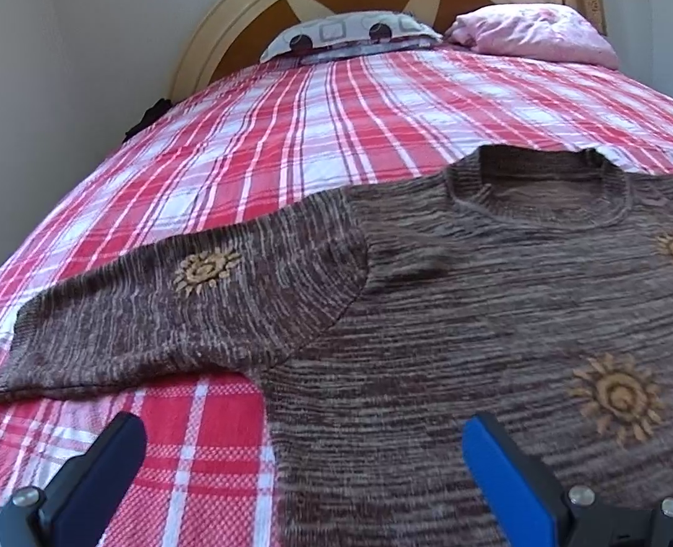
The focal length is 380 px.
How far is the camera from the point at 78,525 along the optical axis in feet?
0.183

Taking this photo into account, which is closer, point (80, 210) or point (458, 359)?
point (458, 359)

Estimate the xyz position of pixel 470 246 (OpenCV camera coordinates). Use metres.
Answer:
(0.090, -0.019, 0.247)

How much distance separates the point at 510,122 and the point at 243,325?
447 mm

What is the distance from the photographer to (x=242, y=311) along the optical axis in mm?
231

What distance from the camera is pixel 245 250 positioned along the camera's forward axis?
0.933 feet

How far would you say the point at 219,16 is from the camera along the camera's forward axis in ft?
4.403

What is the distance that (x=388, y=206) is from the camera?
0.298 m

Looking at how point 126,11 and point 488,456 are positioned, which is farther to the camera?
point 126,11

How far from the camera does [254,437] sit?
0.158 m

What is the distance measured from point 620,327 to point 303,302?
7.54 inches

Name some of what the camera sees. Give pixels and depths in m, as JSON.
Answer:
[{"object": "brown knit sweater", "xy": [499, 319], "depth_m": 0.193}]

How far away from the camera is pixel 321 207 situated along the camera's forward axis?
0.305 metres

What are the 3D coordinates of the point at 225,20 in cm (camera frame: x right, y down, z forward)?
(-45.0, -111.6, 135.4)

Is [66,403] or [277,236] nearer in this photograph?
[66,403]

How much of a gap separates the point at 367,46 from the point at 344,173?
1010 millimetres

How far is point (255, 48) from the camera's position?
1.433m

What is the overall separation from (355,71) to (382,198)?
2.522 feet
